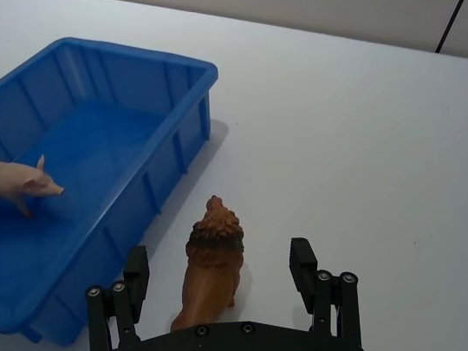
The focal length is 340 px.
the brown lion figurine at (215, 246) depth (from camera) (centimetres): 18.6
